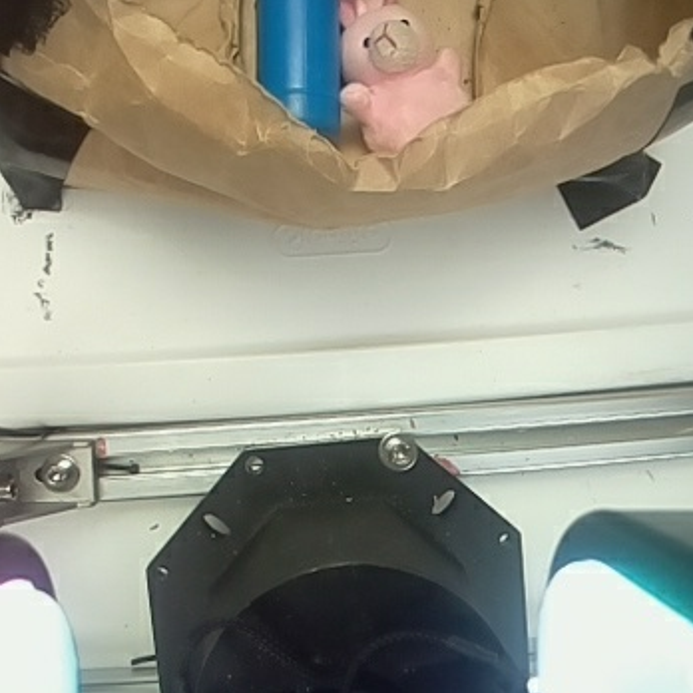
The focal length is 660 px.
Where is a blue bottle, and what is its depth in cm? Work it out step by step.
Pixel: (299, 34)
Endpoints: (257, 0), (337, 0)
Size in the image = 337 - 257 = 80 px
Physical size ≈ 3.2 cm
Depth = focal length * physical size / size in the image = 660 * 3.2 / 80 = 26.4 cm
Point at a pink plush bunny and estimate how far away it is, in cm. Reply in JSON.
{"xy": [401, 84], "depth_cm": 26.0}
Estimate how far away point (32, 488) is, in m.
0.289
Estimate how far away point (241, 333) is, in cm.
29.3
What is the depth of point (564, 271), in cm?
29.1
